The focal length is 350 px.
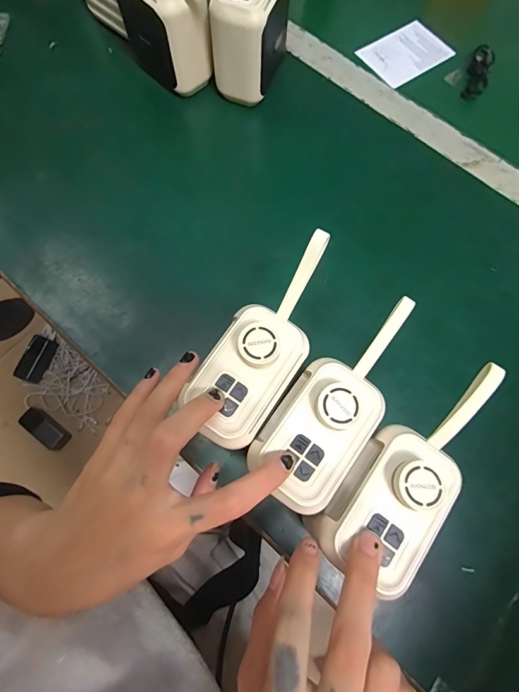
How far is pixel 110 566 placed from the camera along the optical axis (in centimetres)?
17.9

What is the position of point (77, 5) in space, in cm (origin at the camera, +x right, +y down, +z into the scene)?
(-21.6, -40.5, 42.3)

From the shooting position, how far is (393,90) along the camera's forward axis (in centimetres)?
40.0

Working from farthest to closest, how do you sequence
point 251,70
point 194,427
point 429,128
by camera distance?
point 429,128 → point 251,70 → point 194,427

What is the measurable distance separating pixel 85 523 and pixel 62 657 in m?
0.076

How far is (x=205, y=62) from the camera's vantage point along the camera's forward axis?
365 millimetres

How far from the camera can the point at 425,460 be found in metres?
0.189

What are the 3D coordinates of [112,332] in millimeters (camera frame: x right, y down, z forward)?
(-129, -12, 311)

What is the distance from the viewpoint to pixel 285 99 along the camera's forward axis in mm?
400

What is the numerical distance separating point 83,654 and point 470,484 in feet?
0.977

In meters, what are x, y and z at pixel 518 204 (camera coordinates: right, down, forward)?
(0.260, -0.143, 0.357)

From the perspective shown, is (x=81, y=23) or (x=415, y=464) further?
(x=81, y=23)

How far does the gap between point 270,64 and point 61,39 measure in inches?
10.05

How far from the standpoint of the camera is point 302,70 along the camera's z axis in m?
0.405

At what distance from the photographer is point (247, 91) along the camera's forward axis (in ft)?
1.208

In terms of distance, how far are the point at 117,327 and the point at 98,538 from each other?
0.596 ft

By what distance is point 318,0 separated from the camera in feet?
1.569

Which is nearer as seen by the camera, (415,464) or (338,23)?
(415,464)

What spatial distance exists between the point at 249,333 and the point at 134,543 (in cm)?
12.4

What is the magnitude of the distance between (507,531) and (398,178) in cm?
33.5

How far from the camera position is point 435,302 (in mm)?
325

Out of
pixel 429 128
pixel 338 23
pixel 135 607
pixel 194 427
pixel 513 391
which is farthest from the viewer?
pixel 338 23

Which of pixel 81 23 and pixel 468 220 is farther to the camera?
pixel 81 23
